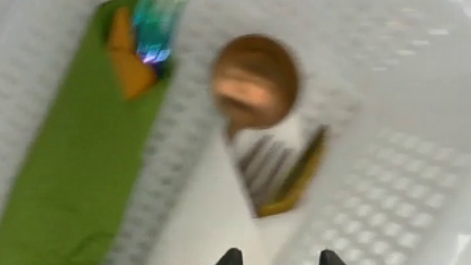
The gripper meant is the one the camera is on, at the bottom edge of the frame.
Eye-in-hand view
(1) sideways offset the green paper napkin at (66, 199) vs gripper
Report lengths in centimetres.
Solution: Roughly 11.3 cm left for the green paper napkin at (66, 199).
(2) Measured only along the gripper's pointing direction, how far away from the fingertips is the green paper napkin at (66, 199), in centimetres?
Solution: Approx. 9.2 cm.
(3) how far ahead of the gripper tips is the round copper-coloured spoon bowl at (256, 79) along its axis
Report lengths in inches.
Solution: The round copper-coloured spoon bowl at (256, 79): 5.4 in.
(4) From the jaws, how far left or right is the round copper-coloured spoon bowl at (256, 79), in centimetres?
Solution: 1.3 cm left, approximately.
